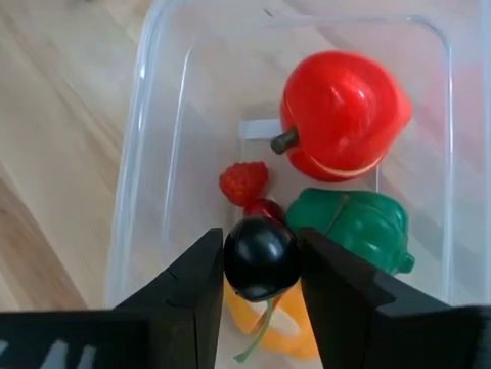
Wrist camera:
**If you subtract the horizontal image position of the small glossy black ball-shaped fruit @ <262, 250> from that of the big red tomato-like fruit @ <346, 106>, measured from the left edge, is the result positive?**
yes

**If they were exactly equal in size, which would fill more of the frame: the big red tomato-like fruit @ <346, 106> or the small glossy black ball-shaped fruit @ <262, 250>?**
the small glossy black ball-shaped fruit

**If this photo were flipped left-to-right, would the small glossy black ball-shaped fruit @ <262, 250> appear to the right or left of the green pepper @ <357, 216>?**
right

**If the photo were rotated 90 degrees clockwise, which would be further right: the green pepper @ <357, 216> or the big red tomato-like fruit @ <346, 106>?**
the big red tomato-like fruit

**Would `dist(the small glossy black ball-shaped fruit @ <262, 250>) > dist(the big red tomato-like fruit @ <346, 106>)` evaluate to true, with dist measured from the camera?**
no

